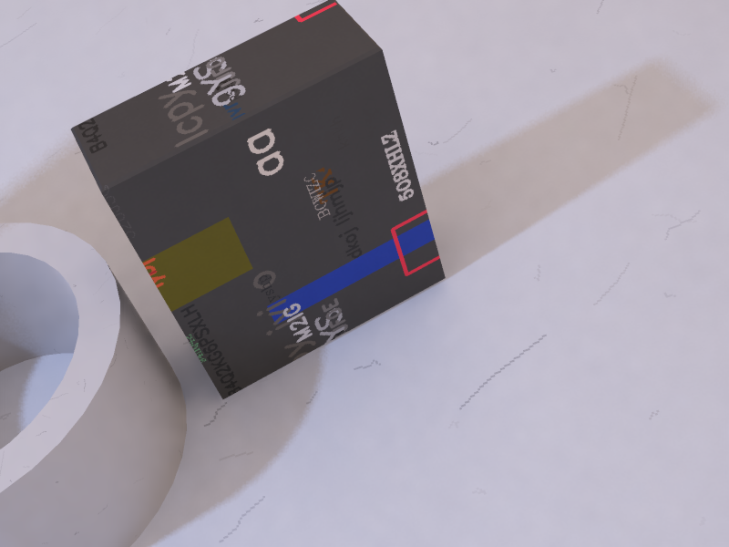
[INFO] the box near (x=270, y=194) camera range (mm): 271
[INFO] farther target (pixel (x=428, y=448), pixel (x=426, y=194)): pixel (x=426, y=194)
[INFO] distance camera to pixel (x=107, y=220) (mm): 375
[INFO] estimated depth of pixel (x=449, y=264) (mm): 325
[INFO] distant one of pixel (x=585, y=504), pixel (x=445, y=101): pixel (x=445, y=101)
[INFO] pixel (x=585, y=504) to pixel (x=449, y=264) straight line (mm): 89
